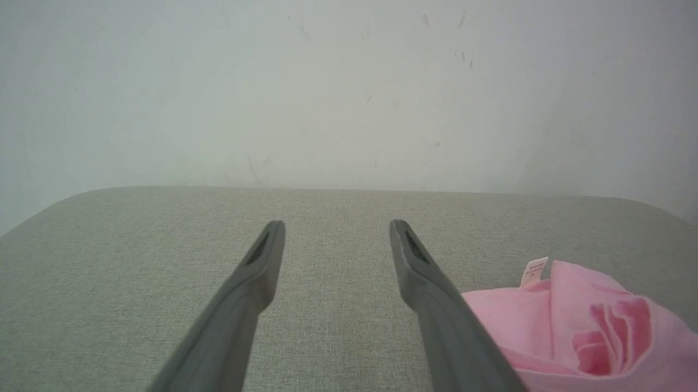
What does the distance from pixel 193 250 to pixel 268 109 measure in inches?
12.38

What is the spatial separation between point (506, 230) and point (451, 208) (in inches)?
2.94

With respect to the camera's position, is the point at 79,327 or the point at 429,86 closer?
the point at 79,327

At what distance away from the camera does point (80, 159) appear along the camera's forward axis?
1.800 ft

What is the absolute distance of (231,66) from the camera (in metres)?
0.471

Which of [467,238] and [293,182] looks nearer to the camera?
[467,238]

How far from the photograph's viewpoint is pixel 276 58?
0.468 meters

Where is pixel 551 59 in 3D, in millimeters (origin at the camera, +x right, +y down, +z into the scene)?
(378, -237, 481)

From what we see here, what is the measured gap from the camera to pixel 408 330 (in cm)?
21.0

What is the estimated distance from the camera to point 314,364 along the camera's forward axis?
7.33 inches

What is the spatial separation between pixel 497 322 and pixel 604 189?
0.693 meters

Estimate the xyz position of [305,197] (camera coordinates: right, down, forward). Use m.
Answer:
(-0.063, 0.016, 0.404)

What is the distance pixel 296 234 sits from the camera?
0.313 metres

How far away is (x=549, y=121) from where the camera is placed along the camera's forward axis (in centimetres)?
54.4

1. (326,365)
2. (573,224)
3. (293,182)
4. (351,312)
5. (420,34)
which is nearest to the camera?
(326,365)

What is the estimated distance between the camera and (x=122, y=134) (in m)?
0.525

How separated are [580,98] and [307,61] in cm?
54.4

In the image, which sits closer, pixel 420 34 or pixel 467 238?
pixel 467 238

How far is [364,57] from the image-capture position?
0.471 meters

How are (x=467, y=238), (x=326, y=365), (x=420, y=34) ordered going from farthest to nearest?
(x=420, y=34) > (x=467, y=238) > (x=326, y=365)

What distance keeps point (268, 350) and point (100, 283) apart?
0.605 ft

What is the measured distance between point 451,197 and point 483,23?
306 mm

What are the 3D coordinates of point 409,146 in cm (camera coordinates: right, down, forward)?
(13.0, -8.7, 56.1)
